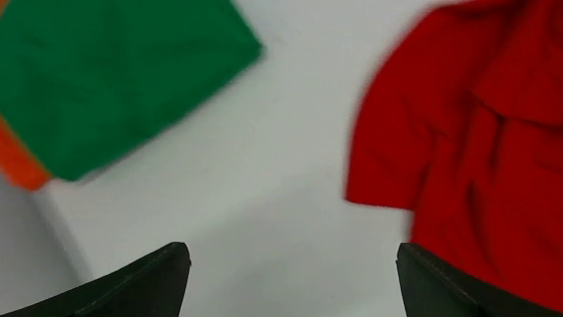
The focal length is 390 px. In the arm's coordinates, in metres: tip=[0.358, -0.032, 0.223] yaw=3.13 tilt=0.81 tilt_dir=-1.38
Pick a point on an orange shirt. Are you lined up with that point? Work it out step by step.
Orange shirt: at (9, 152)
Where the gripper would land if lowered vertically: (350, 202)
Offset right in the picture: about -0.348 m
Offset up in the picture: about 0.050 m
Picture right, in the arm's axes = (cos(yaw), sin(yaw)) = (cos(3.13), sin(3.13)) = (-1.000, 0.012)
Picture up, in the arm's axes = (-sin(yaw), cos(yaw)) = (-0.012, -1.000)
Move = offset right * picture right + offset up * picture up = -0.348 * (-1.000, 0.012) + 0.050 * (-0.012, -1.000) = (0.347, -0.054) m
New position = tip + move = (0.358, -0.032) + (0.347, -0.054) = (0.705, -0.086) m
Length of the move = sqrt(0.347^2 + (-0.054)^2) = 0.351 m
Lined up (within 0.02 m)? 0.351 >= 0.02, so no
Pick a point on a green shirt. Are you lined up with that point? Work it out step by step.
Green shirt: at (104, 62)
Where the gripper would land if lowered vertically: (350, 202)
Offset right in the picture: about -0.211 m
Offset up in the picture: about 0.126 m
Picture right, in the arm's axes = (cos(yaw), sin(yaw)) = (cos(3.13), sin(3.13)) = (-1.000, 0.012)
Picture up, in the arm's axes = (-sin(yaw), cos(yaw)) = (-0.012, -1.000)
Move = offset right * picture right + offset up * picture up = -0.211 * (-1.000, 0.012) + 0.126 * (-0.012, -1.000) = (0.209, -0.129) m
New position = tip + move = (0.358, -0.032) + (0.209, -0.129) = (0.567, -0.161) m
Length of the move = sqrt(0.209^2 + (-0.129)^2) = 0.246 m
Lined up (within 0.02 m)? 0.246 >= 0.02, so no
